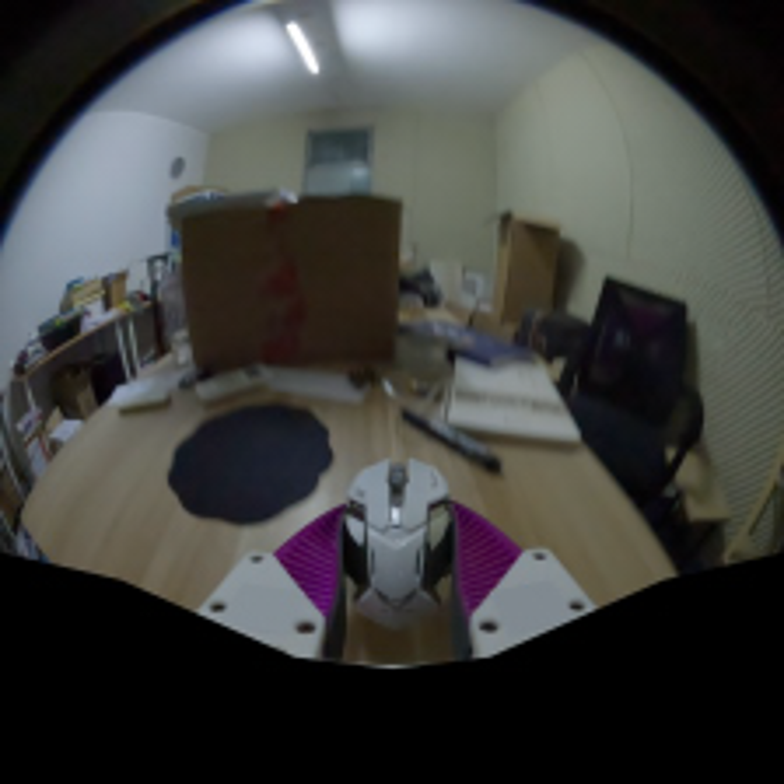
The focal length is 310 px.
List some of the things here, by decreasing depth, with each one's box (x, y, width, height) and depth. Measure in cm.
- brown cardboard box: [472, 312, 46, 31], 236.5 cm
- brown cardboard box: [494, 214, 66, 108], 177.8 cm
- brown cardboard box: [182, 196, 220, 175], 50.1 cm
- open notebook: [448, 360, 133, 84], 41.5 cm
- black marker pen: [402, 410, 98, 62], 31.4 cm
- black mouse pad: [168, 406, 164, 116], 30.1 cm

